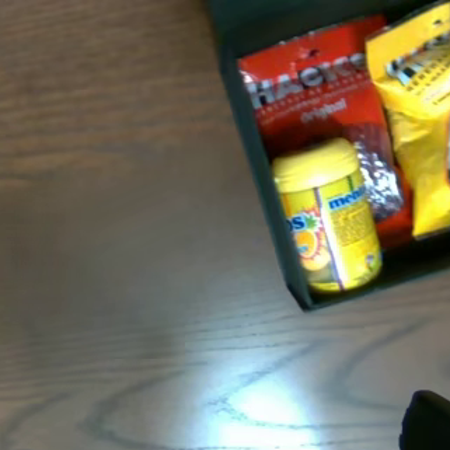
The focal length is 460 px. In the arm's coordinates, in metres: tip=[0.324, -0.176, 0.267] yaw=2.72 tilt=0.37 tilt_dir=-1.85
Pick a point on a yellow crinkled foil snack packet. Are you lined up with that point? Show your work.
Yellow crinkled foil snack packet: at (429, 75)
Going straight down, the gripper lands at: (206, 263)
Offset right in the image ≈ 0.146 m
Offset up in the image ≈ 0.132 m
Image right, in the arm's axes = (cos(yaw), sin(yaw)) = (cos(2.72), sin(2.72)) = (-0.912, 0.409)
Image up, in the arm's axes = (-sin(yaw), cos(yaw)) = (-0.409, -0.912)
Move = offset right * image right + offset up * image up = 0.146 * (-0.912, 0.409) + 0.132 * (-0.409, -0.912) = (-0.187, -0.061) m
Goal = tip + move = (0.324, -0.176) + (-0.187, -0.061) = (0.137, -0.237) m
Distance to move = sqrt((-0.187)^2 + (-0.061)^2) = 0.197 m
Lined up (within 0.02 m)? 0.197 >= 0.02, so no
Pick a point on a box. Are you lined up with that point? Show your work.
Box: at (255, 23)
Going straight down, the gripper lands at: (206, 263)
Offset right in the image ≈ 0.030 m
Offset up in the image ≈ 0.157 m
Image right, in the arm's axes = (cos(yaw), sin(yaw)) = (cos(2.72), sin(2.72)) = (-0.912, 0.409)
Image up, in the arm's axes = (-sin(yaw), cos(yaw)) = (-0.409, -0.912)
Move = offset right * image right + offset up * image up = 0.030 * (-0.912, 0.409) + 0.157 * (-0.409, -0.912) = (-0.092, -0.131) m
Goal = tip + move = (0.324, -0.176) + (-0.092, -0.131) = (0.232, -0.307) m
Distance to move = sqrt((-0.092)^2 + (-0.131)^2) = 0.160 m
Lined up (within 0.02 m)? 0.160 >= 0.02, so no
